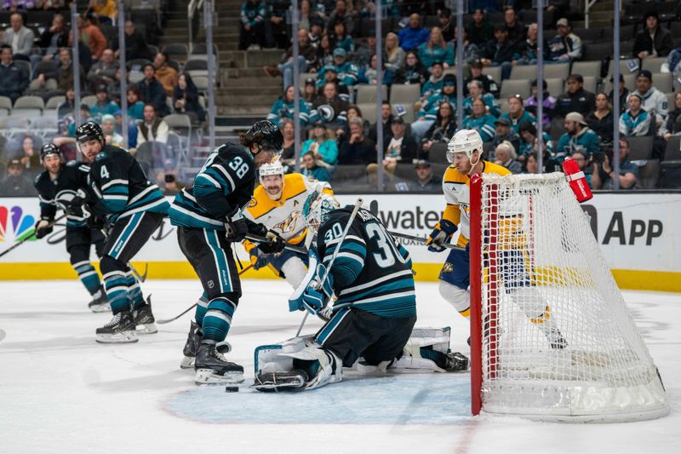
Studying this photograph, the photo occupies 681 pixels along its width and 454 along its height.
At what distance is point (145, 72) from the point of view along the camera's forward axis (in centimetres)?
1914

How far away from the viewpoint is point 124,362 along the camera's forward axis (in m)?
10.2

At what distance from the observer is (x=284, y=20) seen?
19.5m

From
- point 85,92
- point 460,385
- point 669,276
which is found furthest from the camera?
point 85,92

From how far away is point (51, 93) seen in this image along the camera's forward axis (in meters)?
19.0

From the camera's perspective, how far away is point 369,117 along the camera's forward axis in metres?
17.9

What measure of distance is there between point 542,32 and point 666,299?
326 cm

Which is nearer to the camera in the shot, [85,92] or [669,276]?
[669,276]

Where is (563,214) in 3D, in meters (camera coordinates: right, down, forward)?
(0.88, -0.05, 7.85)

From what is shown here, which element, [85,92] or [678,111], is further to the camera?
[85,92]

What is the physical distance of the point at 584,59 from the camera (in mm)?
17266

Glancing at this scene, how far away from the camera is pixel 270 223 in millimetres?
11812

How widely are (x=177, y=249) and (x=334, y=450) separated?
12080 millimetres

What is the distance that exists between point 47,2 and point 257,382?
1403 centimetres

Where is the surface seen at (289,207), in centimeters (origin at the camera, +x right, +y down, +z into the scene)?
(-30, -12, 1177)

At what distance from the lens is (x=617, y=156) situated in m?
16.2

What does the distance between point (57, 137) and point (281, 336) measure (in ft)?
24.6

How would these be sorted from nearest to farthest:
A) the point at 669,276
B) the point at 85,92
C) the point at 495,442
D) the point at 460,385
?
the point at 495,442, the point at 460,385, the point at 669,276, the point at 85,92

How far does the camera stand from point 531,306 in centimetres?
775

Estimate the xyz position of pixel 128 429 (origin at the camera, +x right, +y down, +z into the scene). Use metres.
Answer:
(-0.77, 0.73, 7.23)

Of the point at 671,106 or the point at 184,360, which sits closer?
the point at 184,360

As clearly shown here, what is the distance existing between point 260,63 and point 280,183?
8501 mm

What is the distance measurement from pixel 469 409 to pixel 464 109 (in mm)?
9909
